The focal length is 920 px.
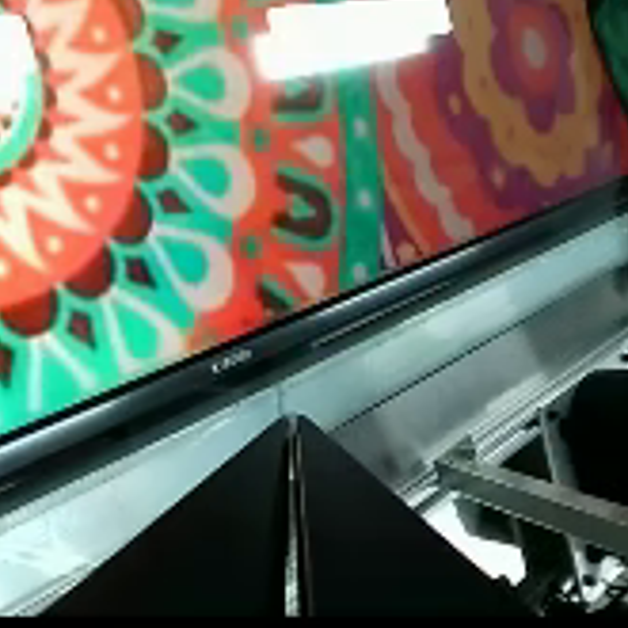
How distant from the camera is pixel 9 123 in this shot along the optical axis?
15.70 inches

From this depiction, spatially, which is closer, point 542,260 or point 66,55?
point 66,55

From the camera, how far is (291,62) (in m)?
0.530

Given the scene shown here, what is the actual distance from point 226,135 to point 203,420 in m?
0.154

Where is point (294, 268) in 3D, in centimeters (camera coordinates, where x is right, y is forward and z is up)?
(-1.1, 52.7, 2.6)

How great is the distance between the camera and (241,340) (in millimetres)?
498

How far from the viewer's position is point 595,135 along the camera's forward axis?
79.4 centimetres

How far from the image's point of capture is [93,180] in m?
0.429

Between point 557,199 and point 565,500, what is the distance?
1.123ft

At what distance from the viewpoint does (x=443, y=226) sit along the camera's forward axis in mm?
637

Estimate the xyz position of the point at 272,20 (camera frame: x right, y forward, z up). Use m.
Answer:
(-0.024, 0.520, 0.167)

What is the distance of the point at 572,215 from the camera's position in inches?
29.99

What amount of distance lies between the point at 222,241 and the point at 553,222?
1.154 ft

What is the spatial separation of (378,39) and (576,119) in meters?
0.255

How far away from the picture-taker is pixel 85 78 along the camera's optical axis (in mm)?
428

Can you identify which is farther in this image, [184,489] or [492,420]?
[492,420]

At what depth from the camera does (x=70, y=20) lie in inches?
16.71

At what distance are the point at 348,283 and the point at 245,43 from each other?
0.507 ft

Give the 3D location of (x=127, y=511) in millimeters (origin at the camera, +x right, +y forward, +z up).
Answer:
(-87, 425, -93)

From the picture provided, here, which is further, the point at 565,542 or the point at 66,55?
the point at 565,542

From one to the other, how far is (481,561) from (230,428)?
0.237 metres
